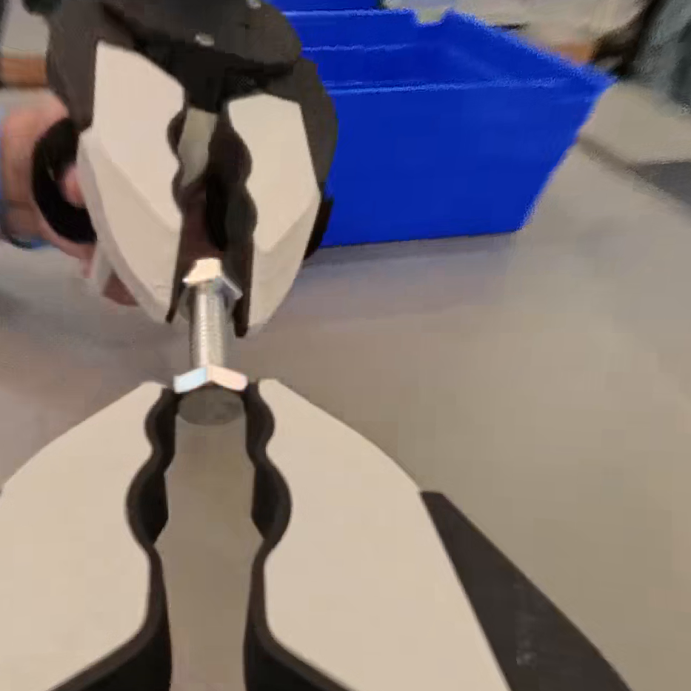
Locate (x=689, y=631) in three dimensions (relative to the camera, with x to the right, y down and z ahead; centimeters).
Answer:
(12.5, 11.0, 24.6)

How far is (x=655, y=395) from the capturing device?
0.366 m

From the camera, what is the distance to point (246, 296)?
0.512ft

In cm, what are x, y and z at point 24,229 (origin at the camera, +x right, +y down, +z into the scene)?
(-17.1, -6.1, 29.8)

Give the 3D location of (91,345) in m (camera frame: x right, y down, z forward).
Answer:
(-0.144, 0.000, 0.316)

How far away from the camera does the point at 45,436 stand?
0.255 metres

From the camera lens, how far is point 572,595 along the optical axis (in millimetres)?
247

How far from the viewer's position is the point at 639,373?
381mm

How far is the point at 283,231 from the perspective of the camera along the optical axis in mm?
169

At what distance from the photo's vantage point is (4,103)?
604 millimetres

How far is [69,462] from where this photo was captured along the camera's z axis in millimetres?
91

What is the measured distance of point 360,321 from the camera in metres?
0.378
